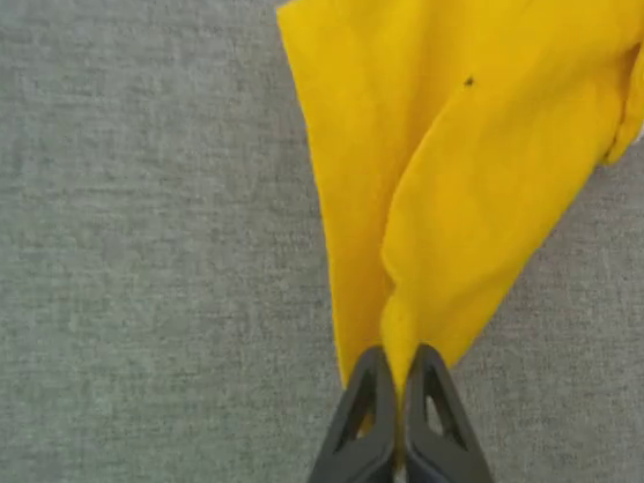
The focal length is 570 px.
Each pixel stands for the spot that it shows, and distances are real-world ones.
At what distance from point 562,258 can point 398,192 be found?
5.7 centimetres

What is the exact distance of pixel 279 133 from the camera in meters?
0.146

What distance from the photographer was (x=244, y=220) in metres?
0.140

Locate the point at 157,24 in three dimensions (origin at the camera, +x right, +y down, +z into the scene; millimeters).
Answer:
(-39, -52, 150)

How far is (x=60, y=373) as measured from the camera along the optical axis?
0.416 ft

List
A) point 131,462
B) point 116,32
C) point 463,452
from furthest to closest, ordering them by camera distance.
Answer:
1. point 116,32
2. point 131,462
3. point 463,452

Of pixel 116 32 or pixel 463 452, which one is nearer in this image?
pixel 463 452

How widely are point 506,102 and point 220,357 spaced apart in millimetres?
89

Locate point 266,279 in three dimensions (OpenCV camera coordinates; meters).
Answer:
(-0.013, 0.009, 0.137)

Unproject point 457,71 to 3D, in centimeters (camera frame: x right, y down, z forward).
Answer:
(3.4, -4.3, 14.5)

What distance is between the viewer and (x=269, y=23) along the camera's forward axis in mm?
155

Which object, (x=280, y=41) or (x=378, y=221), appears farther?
(x=280, y=41)

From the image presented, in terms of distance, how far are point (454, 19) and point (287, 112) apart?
51 mm

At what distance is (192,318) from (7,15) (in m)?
0.082

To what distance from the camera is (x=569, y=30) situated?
5.42 inches

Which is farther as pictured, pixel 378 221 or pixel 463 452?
pixel 378 221

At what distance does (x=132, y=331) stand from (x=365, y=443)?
7.2cm

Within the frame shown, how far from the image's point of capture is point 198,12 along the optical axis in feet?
0.502

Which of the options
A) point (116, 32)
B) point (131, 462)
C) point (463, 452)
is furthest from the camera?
point (116, 32)

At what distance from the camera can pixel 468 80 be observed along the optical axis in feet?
0.446

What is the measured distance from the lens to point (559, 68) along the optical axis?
5.41 inches

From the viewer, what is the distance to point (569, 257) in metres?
0.151
